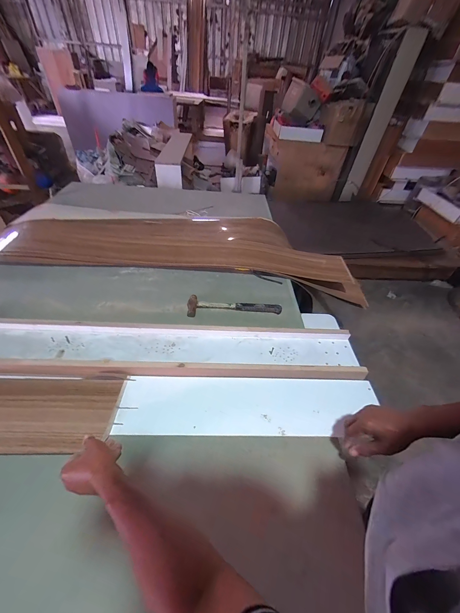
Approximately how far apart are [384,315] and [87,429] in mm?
2421

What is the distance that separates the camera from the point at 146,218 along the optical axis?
4.047 ft

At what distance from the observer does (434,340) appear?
191.0cm

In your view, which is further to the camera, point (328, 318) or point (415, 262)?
point (415, 262)

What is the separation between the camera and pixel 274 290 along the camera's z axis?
934 millimetres

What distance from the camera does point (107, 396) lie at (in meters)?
0.586

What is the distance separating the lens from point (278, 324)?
81.1 cm

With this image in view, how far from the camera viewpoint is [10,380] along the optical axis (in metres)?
0.598

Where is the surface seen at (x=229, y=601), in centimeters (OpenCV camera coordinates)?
(0.0, 28.7, 23.5)

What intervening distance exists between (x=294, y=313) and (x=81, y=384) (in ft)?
2.193

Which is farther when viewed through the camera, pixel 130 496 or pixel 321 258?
pixel 321 258

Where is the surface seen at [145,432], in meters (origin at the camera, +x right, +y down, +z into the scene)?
(-0.189, 0.281, 0.540)

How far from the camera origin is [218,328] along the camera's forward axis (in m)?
0.724

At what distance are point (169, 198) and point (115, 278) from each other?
112.1 centimetres

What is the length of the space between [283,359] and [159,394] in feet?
1.130

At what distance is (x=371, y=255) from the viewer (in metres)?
2.321

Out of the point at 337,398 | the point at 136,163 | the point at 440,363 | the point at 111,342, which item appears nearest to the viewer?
the point at 337,398

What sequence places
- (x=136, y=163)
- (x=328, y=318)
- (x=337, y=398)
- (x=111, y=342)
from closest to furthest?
(x=337, y=398)
(x=111, y=342)
(x=328, y=318)
(x=136, y=163)

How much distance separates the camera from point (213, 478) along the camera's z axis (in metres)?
0.494

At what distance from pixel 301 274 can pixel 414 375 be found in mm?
1426

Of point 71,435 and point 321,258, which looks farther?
point 321,258

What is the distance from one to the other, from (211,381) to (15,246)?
0.928m

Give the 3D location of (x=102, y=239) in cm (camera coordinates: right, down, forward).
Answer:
(-55.0, -28.9, 104.8)
